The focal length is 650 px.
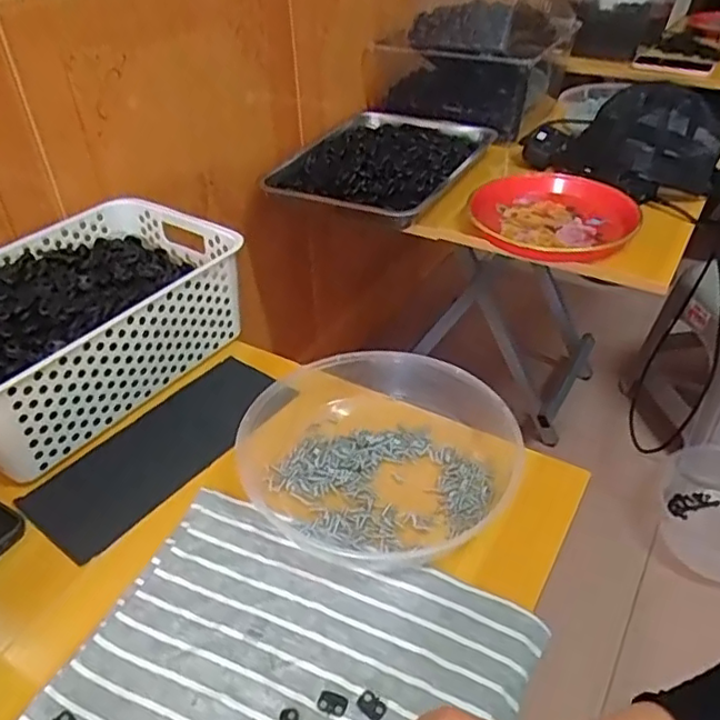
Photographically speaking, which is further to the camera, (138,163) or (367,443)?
(138,163)

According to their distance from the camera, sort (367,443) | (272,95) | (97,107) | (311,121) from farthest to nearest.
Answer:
(311,121) > (272,95) > (97,107) > (367,443)

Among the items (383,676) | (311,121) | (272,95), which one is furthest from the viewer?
(311,121)

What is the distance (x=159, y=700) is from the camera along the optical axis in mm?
416

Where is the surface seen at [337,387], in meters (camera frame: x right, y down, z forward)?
(-0.022, 0.027, 0.642)

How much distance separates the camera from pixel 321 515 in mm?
522

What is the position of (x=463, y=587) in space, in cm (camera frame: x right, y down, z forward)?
(7.5, 16.3, 46.9)

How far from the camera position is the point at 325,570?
0.488m

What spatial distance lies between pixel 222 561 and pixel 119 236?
0.438 m

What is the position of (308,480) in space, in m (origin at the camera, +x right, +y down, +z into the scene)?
(-0.043, 0.101, 0.548)

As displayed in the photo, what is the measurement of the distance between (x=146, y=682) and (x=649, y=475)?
39.76 inches

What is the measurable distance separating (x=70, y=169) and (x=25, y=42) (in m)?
0.137

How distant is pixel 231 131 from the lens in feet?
3.440

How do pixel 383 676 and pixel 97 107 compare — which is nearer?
pixel 383 676

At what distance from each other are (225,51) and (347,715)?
0.861 meters

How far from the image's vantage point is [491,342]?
1.162m

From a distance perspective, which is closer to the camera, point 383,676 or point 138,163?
point 383,676

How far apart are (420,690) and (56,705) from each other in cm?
23.1

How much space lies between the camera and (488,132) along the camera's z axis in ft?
3.689

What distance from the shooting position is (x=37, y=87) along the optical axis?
0.667 metres

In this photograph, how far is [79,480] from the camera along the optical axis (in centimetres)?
77.1

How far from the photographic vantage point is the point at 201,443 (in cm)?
82.1

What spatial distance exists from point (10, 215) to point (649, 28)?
1.841 m
